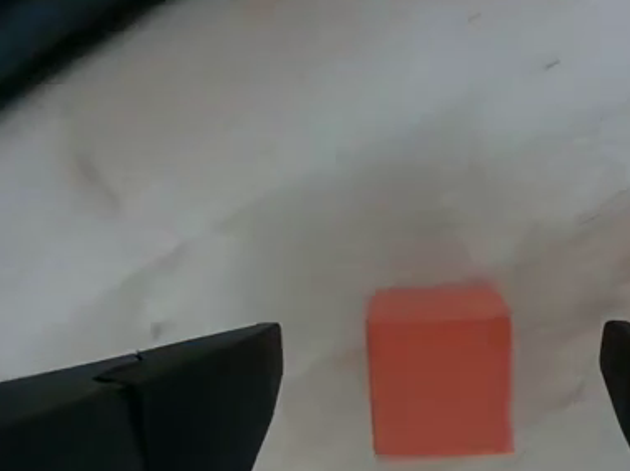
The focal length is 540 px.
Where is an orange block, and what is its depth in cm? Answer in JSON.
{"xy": [439, 329], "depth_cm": 10.9}
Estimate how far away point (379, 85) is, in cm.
13.3
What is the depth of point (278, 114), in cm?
13.5
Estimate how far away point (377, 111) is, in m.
0.134
